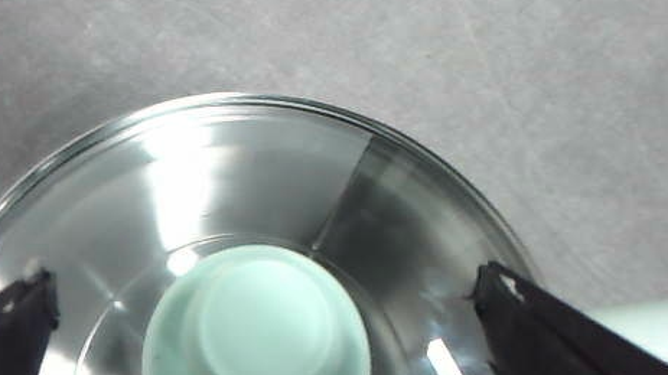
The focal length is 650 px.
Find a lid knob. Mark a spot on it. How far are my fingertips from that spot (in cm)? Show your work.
Where the fingertips would meet: pixel (272, 286), depth ≈ 12.3 cm
Lid knob: pixel (257, 361), depth ≈ 12.4 cm
Forward = object depth - fingertip depth = 12.4 - 12.3 = 0.1 cm
Right of the fingertips ≈ -0.3 cm
Down from the fingertips ≈ 1.4 cm
Distance = sqrt(forward^2 + right^2 + down^2) = sqrt(0.1^2 + (-0.3)^2 + 1.4^2) = 1.4 cm
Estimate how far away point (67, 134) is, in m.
0.346
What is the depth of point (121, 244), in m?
0.209
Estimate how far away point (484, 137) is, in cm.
36.4
